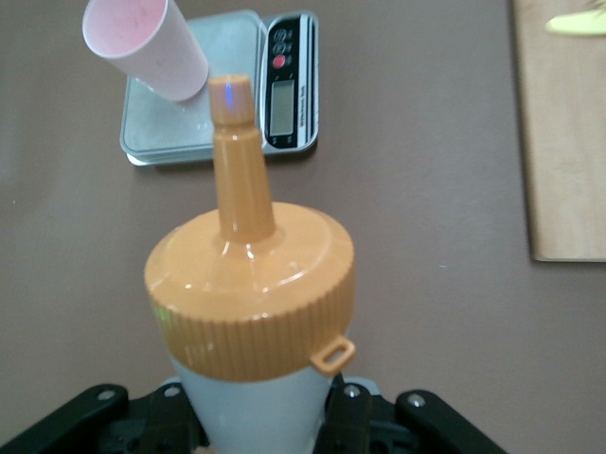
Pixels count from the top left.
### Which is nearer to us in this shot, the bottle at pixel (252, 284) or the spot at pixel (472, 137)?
the bottle at pixel (252, 284)

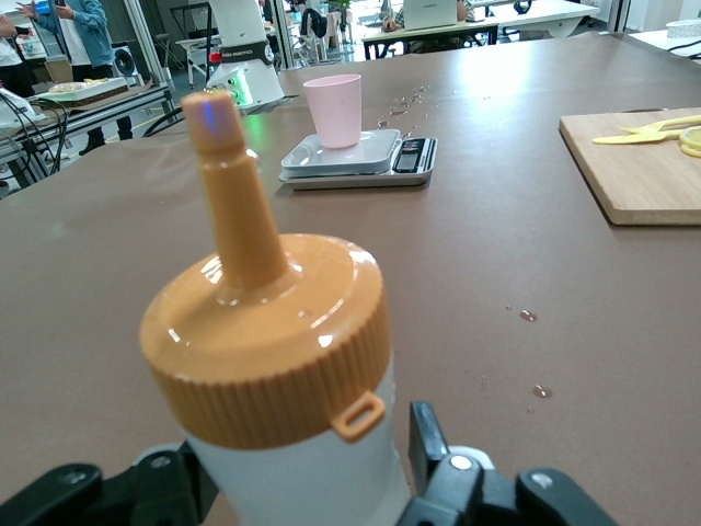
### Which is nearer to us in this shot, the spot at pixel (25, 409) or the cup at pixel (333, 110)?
the spot at pixel (25, 409)

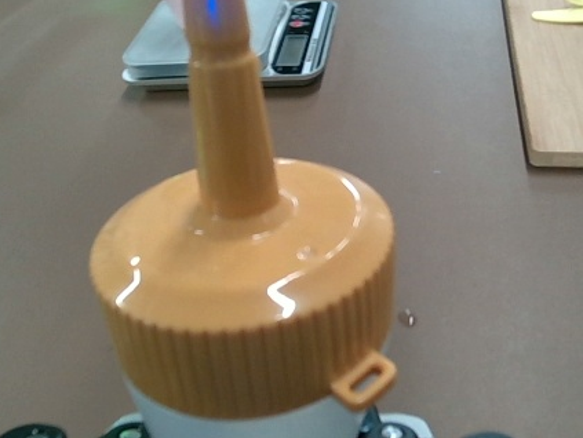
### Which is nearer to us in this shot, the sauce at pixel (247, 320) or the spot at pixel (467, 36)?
the sauce at pixel (247, 320)

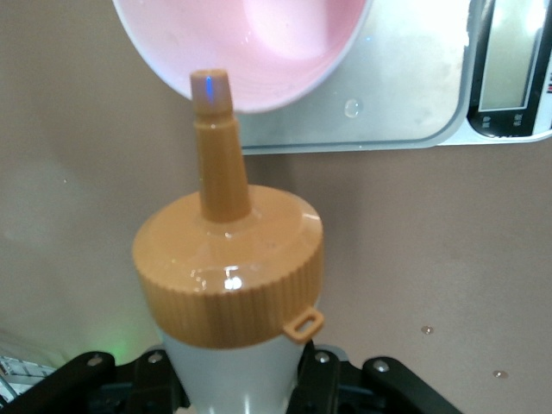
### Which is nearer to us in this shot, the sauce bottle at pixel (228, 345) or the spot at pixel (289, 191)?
the sauce bottle at pixel (228, 345)

